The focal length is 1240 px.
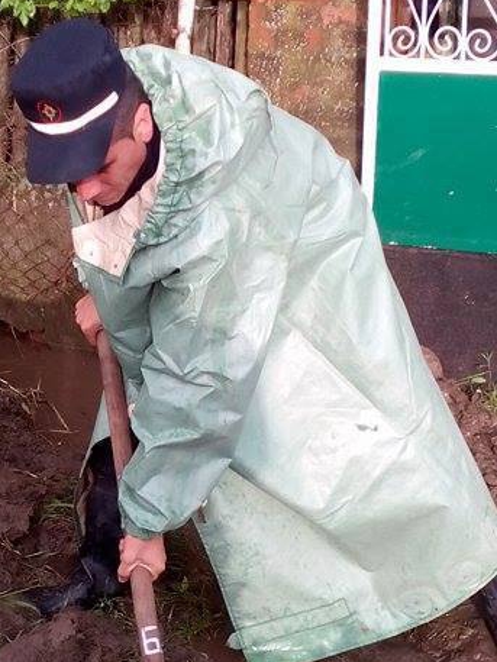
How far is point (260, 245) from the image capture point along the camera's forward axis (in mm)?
2693

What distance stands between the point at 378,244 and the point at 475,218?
135 cm

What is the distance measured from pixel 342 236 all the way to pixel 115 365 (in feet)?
2.08

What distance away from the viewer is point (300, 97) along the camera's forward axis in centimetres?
458

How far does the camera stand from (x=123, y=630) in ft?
10.8

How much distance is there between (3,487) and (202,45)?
1.92 metres

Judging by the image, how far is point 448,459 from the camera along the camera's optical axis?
125 inches

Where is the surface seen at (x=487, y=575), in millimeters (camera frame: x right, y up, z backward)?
(613, -630, -3203)

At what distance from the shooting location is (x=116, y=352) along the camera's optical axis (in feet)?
9.80

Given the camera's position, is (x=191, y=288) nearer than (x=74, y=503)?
Yes

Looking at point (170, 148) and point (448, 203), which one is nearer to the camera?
point (170, 148)

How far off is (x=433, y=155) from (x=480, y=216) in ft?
0.87

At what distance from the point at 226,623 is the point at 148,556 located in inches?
35.1

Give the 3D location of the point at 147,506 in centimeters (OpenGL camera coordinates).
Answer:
(-22, -38, -266)

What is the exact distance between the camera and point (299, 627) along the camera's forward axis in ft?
10.7

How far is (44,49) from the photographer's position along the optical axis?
2.40 m

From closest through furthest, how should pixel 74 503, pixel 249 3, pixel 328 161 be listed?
1. pixel 328 161
2. pixel 74 503
3. pixel 249 3

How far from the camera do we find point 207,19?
465cm

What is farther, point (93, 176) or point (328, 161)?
point (328, 161)

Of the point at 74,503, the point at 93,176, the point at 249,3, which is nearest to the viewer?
the point at 93,176

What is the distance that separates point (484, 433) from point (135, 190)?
204cm

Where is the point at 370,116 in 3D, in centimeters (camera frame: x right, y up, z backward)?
(42, 75, -439)

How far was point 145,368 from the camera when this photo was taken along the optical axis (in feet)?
8.77
